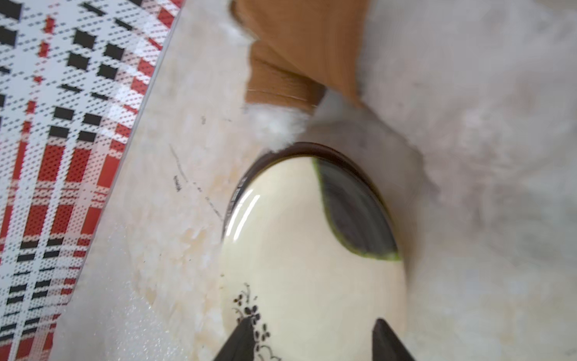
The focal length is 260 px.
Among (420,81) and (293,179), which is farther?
(293,179)

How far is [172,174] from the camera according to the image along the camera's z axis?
32.6cm

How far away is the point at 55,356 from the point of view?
20.53 inches

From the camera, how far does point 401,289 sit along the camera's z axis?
0.134m

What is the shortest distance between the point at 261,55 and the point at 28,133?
1.389 ft

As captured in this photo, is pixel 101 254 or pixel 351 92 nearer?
pixel 351 92

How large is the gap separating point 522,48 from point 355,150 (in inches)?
4.13

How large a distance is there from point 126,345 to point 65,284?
34.0 centimetres

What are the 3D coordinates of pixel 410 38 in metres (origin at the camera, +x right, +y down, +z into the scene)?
(0.048, -0.052, 0.101)

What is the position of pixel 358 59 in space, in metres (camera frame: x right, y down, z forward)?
(0.032, -0.051, 0.116)

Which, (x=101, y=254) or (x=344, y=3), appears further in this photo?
(x=101, y=254)

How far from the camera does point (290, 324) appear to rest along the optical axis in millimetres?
190

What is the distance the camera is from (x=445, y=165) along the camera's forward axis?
88 millimetres

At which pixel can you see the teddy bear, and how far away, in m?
(497, 120), 0.077 m

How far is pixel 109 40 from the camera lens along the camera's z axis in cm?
38.6

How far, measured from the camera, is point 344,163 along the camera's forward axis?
0.536 feet

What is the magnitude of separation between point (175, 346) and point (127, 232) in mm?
175

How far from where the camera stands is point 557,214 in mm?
68
